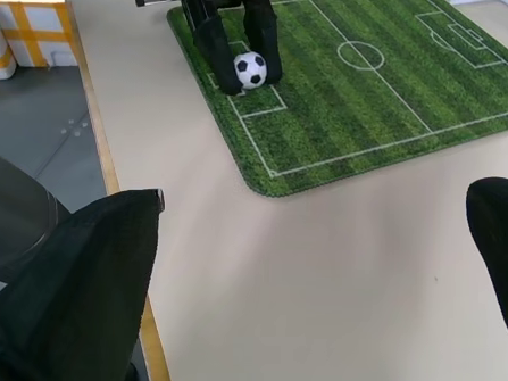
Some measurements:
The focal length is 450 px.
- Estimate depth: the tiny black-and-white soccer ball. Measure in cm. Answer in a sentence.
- It's about 27.0 cm away.
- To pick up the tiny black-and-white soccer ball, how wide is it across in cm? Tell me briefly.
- Just about 1.9 cm.
